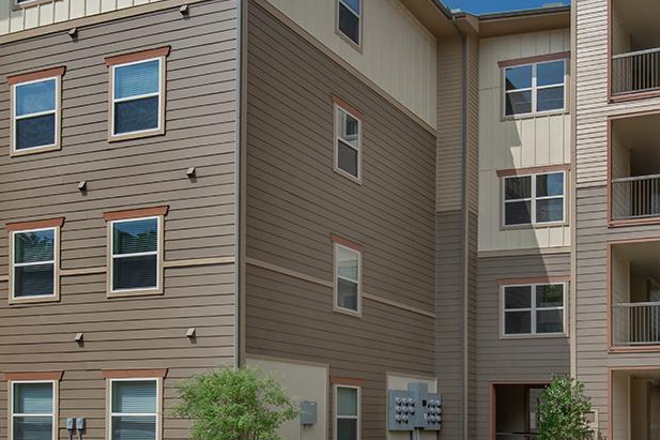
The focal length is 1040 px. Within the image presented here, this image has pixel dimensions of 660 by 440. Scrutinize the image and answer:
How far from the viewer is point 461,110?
2762 cm

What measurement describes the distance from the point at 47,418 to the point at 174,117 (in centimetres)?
609

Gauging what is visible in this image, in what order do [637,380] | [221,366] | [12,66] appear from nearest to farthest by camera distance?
[221,366], [12,66], [637,380]

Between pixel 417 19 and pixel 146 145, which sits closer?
pixel 146 145

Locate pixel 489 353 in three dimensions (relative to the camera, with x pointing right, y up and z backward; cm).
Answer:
(410, -344, -2664)

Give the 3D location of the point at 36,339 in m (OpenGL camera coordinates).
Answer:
(-5.51, -2.26, -20.36)

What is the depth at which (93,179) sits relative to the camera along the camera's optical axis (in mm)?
20182

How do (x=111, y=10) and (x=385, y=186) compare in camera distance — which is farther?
(x=385, y=186)

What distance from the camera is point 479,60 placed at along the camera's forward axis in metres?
28.0

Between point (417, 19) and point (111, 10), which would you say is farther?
point (417, 19)

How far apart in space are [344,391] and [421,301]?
472 cm

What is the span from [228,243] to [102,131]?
377cm

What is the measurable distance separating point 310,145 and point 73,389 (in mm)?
6499

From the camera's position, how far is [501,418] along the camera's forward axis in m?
30.5

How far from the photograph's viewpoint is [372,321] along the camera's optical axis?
77.0 ft

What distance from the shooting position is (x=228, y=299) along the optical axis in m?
18.3

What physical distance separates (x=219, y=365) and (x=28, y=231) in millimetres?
5243

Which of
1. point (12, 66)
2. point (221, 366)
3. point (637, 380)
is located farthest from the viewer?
point (637, 380)

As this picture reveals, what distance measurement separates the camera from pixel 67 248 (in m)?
20.3

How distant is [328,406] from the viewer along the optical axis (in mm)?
21267

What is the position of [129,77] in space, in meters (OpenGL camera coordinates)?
(-3.74, 2.68, -20.08)

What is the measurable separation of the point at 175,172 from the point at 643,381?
545 inches

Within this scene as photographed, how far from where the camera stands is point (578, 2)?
24.3 metres
